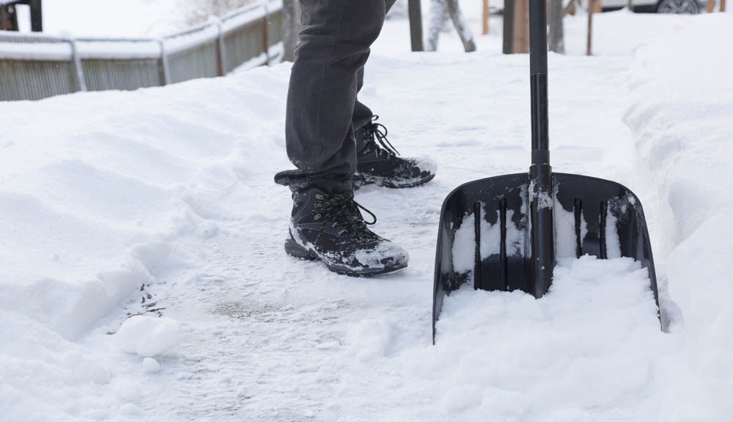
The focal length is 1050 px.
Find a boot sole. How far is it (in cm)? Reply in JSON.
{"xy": [336, 269], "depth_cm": 237.7}
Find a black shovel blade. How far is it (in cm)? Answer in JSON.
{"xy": [509, 230], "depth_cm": 214.5}
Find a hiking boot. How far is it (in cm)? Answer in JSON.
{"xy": [339, 235], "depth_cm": 239.3}
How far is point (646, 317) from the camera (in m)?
1.92
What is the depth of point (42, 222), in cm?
235.0
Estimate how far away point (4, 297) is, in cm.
201.3
